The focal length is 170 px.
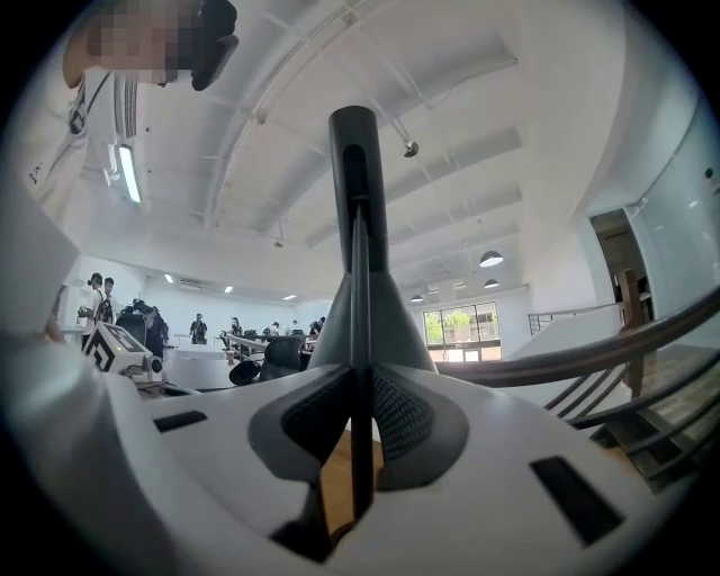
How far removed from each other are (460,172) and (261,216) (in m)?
4.323

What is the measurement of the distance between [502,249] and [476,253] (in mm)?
957

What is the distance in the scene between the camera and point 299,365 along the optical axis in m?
0.785

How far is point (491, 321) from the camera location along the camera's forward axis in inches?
232.27

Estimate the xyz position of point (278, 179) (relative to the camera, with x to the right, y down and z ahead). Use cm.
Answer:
(-153.0, -191.4, 262.3)

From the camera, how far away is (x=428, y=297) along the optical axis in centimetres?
695.3

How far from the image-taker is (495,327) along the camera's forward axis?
19.035ft

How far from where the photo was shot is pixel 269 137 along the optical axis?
1814 millimetres

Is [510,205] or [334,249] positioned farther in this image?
[334,249]

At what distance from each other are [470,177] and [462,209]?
106.7 centimetres

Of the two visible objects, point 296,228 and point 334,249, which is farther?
point 334,249

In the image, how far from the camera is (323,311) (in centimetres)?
598.4

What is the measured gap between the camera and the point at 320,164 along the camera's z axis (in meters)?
2.478

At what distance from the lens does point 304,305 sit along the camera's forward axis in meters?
6.073

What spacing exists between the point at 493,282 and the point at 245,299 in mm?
8822

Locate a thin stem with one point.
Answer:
[356,224]

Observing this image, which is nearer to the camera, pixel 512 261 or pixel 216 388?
pixel 216 388

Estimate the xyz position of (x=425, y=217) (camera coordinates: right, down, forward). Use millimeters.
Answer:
(1652, -1747, 4124)
